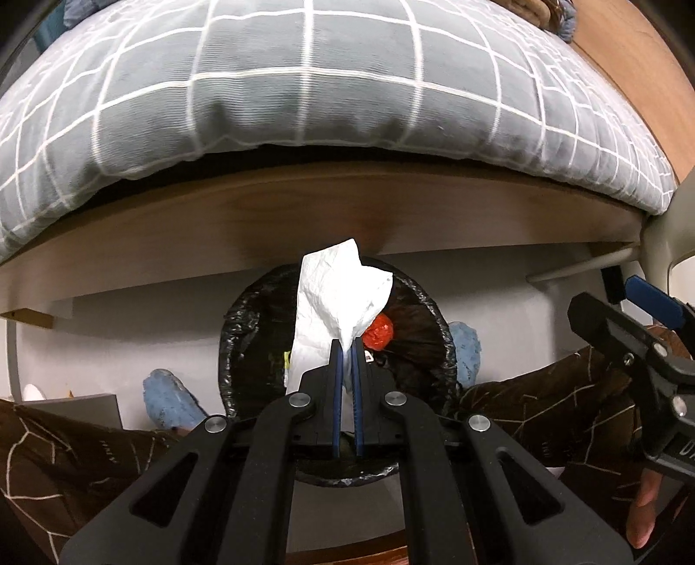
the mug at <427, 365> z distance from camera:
Not in this picture.
lens-to-spot at <371, 84> distance:
8.7 cm.
red plastic wad (x, y):
<378, 333>
black-lined bin pixel:
<243, 330>
